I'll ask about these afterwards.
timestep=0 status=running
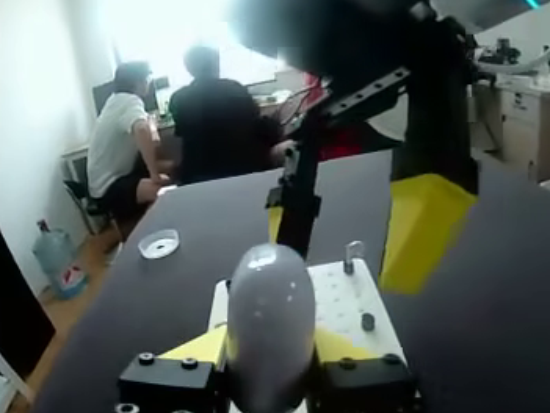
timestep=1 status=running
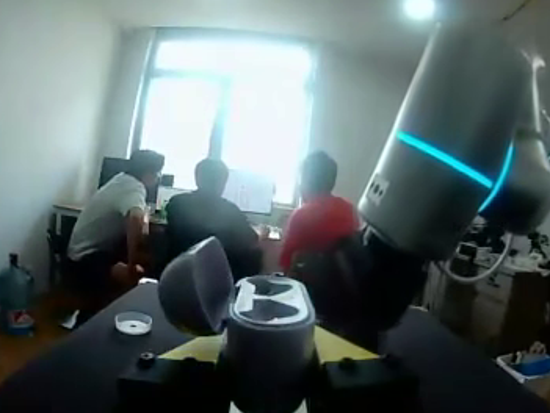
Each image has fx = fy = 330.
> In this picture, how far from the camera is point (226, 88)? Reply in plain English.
Point (226, 88) appears at a camera distance of 2.9 meters.
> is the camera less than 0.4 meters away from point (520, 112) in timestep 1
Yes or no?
yes
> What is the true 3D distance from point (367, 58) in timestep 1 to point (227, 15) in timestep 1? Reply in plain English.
The vector from point (367, 58) in timestep 1 to point (227, 15) in timestep 1 has a length of 1.4 meters.
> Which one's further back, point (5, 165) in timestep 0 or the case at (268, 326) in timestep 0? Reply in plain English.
Seen from the camera, of point (5, 165) in timestep 0 and the case at (268, 326) in timestep 0 the further one is point (5, 165) in timestep 0.
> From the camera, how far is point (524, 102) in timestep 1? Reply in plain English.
Relative to the camera, point (524, 102) in timestep 1 sits at a depth of 0.2 meters.
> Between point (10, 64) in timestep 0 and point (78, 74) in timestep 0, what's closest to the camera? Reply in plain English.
Between point (10, 64) in timestep 0 and point (78, 74) in timestep 0, the one closer to the camera is point (10, 64) in timestep 0.
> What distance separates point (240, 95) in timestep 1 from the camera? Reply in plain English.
The depth of point (240, 95) in timestep 1 is 2.9 meters.
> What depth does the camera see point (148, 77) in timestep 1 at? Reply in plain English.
The camera sees point (148, 77) in timestep 1 at a depth of 2.9 meters.
